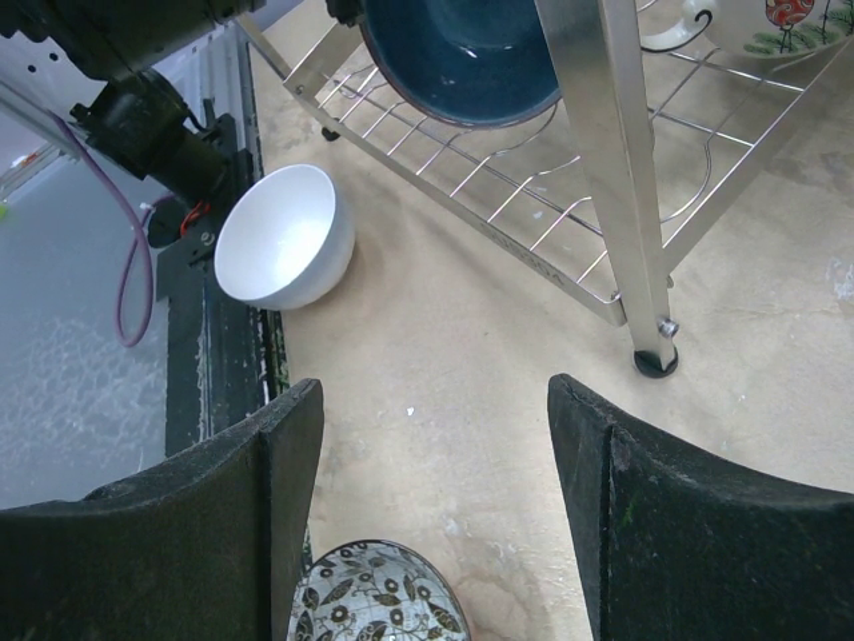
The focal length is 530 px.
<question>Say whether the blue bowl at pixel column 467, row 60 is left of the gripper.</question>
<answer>No.</answer>
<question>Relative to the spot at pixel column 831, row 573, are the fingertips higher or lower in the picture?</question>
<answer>Higher.</answer>
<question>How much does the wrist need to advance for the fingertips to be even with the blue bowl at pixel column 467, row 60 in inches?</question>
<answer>10.7 inches.</answer>
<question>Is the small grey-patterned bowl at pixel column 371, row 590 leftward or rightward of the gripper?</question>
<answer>Left.</answer>
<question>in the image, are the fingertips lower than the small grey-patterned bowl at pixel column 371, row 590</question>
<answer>No.</answer>
